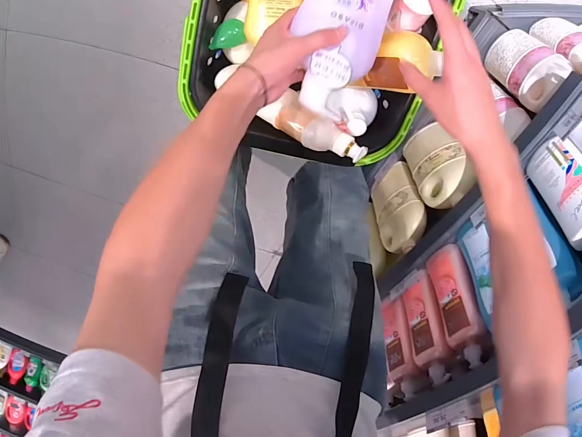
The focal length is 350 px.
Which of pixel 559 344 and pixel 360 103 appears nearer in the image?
pixel 559 344

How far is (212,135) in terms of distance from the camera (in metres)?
0.305

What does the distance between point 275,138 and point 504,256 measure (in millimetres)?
376

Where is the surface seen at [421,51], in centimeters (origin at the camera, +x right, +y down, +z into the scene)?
(17.1, -22.3, 40.1)

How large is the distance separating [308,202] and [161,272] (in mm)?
469

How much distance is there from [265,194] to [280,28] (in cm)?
92.0

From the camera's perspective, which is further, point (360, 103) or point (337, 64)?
point (360, 103)

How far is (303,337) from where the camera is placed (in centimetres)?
44.4

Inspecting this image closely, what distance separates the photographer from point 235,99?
324 mm

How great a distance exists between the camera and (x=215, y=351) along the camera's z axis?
390 mm

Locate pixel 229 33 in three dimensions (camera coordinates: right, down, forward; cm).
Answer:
(-9.3, -29.3, 49.1)

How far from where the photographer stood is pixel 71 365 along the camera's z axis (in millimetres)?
170

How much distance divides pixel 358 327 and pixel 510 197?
272 millimetres

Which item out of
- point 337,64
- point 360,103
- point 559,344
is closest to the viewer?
point 559,344

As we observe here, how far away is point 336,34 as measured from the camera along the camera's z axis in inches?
13.50

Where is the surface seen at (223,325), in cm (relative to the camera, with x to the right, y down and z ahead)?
(-8.4, 13.2, 41.2)

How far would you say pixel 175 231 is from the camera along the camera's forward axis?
0.268 m

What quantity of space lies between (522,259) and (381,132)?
35.1 centimetres

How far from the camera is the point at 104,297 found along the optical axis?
213 millimetres

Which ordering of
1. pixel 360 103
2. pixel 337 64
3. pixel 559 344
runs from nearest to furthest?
pixel 559 344, pixel 337 64, pixel 360 103

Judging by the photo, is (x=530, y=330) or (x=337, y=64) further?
(x=337, y=64)

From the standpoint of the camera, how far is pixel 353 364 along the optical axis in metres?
0.414

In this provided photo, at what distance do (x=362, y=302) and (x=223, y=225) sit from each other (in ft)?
0.744
